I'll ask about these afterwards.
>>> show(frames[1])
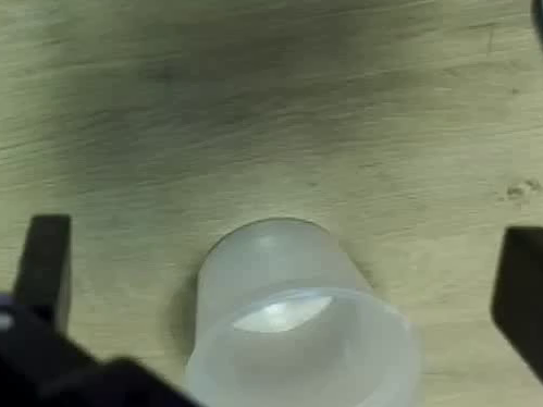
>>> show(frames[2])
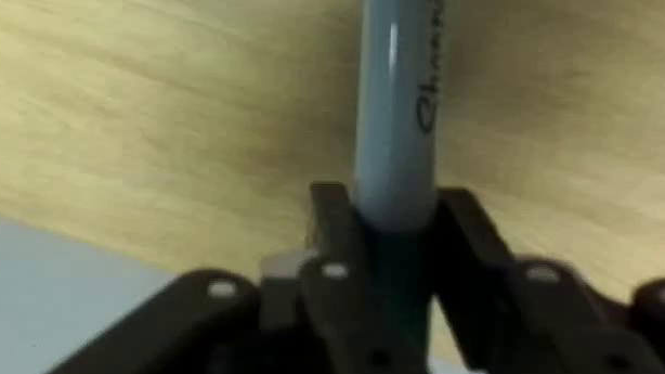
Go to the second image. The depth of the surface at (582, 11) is 38.6 cm.
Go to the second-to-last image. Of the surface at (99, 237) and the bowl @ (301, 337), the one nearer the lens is the surface at (99, 237).
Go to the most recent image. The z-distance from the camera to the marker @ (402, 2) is 14.5 cm.
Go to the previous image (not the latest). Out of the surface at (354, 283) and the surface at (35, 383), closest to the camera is the surface at (35, 383).
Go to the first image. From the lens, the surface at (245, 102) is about 38.7 cm away.
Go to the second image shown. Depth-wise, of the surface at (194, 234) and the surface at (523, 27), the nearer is the surface at (523, 27).
